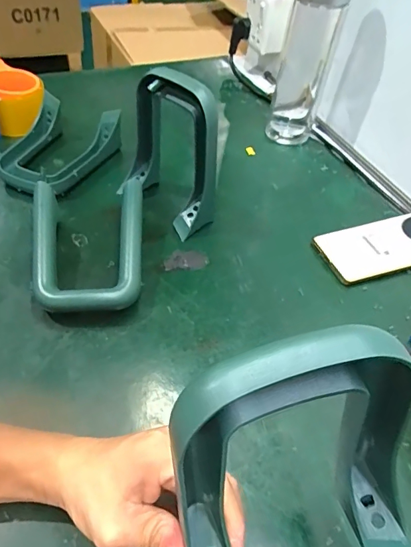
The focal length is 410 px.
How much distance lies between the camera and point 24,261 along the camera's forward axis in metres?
0.45

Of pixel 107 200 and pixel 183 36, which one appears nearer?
pixel 107 200

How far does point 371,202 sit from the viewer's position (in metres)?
0.58

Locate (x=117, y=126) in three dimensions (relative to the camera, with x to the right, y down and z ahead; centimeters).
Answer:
(-12.9, -21.1, 59.4)

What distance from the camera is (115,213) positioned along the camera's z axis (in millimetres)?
525

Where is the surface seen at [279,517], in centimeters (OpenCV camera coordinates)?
(5.4, 18.1, 30.7)

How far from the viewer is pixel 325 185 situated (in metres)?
0.61

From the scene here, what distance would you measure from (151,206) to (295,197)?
19.8cm

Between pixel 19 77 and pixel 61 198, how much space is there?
0.25 metres

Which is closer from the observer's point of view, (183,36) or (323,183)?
(323,183)

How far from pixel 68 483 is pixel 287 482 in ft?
0.57

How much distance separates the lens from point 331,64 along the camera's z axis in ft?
2.07

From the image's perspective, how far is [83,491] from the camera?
0.23m

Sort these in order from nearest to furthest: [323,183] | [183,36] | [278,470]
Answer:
[278,470] < [323,183] < [183,36]

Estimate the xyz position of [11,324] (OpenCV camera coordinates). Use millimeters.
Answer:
(-197, 51, 397)

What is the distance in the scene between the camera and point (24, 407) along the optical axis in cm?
33.9

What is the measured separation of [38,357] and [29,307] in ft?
0.20

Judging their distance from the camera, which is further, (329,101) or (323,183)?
(329,101)

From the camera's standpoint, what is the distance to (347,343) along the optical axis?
0.17 m

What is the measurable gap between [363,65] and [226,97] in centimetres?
23.9

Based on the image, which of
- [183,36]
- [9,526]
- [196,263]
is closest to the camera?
[9,526]

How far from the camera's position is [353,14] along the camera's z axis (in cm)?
61.6

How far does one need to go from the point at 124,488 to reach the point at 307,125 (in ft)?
1.98
